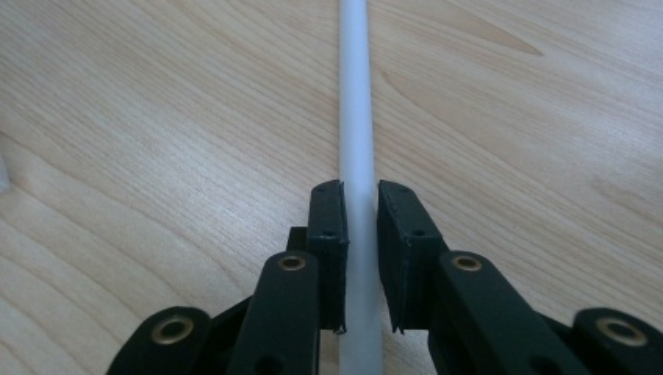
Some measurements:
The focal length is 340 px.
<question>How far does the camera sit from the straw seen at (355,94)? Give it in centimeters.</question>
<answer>13</answer>
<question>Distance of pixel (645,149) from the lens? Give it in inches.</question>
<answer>5</answer>
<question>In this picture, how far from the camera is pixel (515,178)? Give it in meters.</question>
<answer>0.12</answer>
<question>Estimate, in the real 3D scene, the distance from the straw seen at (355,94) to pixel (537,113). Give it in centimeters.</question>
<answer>7</answer>
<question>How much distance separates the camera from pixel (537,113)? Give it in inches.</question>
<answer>5</answer>
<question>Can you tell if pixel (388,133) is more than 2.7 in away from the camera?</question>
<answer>Yes</answer>
